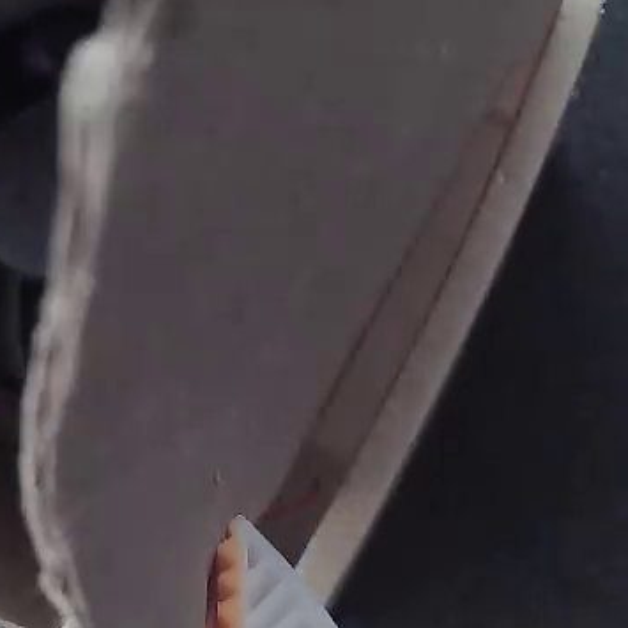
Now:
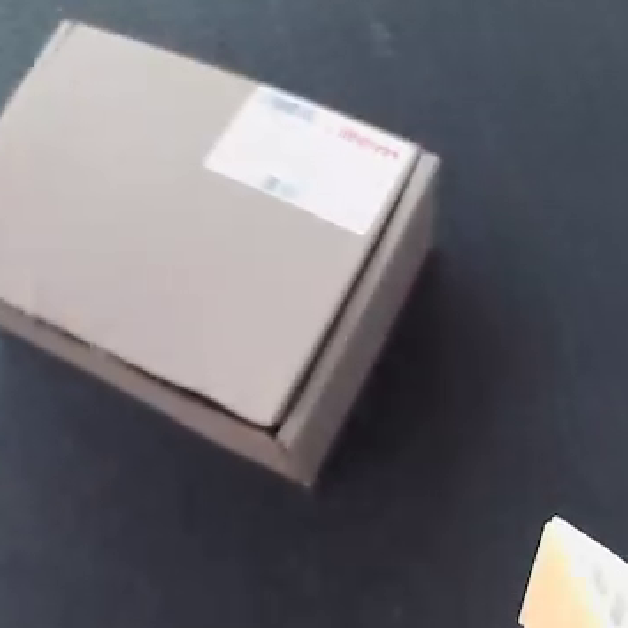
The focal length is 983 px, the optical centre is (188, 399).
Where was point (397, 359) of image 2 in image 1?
[495, 401]
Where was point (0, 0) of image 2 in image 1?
out of view
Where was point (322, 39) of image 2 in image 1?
out of view
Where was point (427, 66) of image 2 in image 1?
out of view
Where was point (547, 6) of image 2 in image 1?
out of view
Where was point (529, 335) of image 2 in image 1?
out of view
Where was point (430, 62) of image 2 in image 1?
out of view
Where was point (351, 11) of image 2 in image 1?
out of view
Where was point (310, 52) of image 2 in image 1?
out of view
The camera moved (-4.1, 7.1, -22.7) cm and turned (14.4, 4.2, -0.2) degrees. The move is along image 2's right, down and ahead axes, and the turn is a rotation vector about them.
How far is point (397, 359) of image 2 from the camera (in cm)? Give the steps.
In image 1: (495, 401)
Lens distortion: too large to triangulate
Depth ≈ 43.1 cm
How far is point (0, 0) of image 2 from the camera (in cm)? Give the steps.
In image 1: out of view, so can't triangulate
Depth ≈ 53.2 cm
